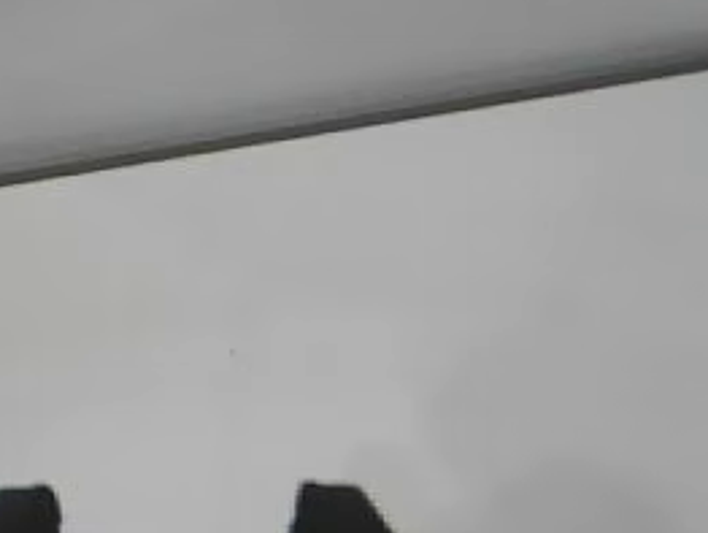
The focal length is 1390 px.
* **pixel (239, 385) distance from viewpoint (mm):** 285
* **pixel (79, 215) distance from viewpoint (mm):** 290
* **pixel (449, 52) distance from viewpoint (mm):** 320
* **pixel (493, 480) distance from viewpoint (mm):** 291
* **pixel (290, 309) distance from viewpoint (mm):** 294
* **pixel (444, 6) distance from viewpoint (mm):** 300
* **pixel (422, 52) z-depth (mm):** 317
* **d(pixel (422, 52), pixel (444, 6)) (mm):** 19
